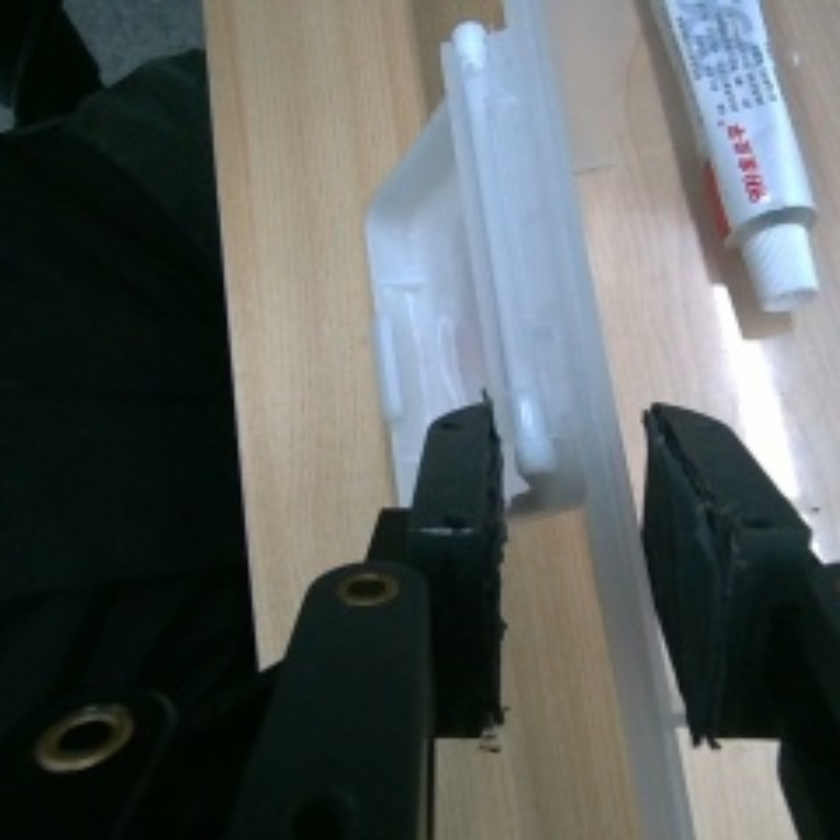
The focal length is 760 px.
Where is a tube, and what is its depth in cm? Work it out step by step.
Pixel: (715, 36)
Edges: (703, 161), (794, 134)
Size in pixels = sqrt((794 - 703)^2 + (161 - 134)^2) = 95 px
True size ≈ 2.1 cm
Distance = focal length * true size / size in pixels = 760 * 2.1 / 95 = 16.8 cm
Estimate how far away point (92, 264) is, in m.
0.237
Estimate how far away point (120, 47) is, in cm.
97.4
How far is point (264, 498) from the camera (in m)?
0.195
